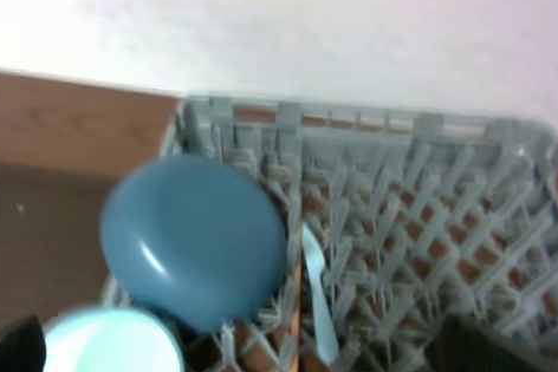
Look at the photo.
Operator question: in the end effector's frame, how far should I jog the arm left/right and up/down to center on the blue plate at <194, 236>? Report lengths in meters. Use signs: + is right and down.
[-0.048, 0.105]
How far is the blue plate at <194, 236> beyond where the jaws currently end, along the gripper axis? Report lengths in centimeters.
24.4
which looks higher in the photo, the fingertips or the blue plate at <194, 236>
the blue plate at <194, 236>
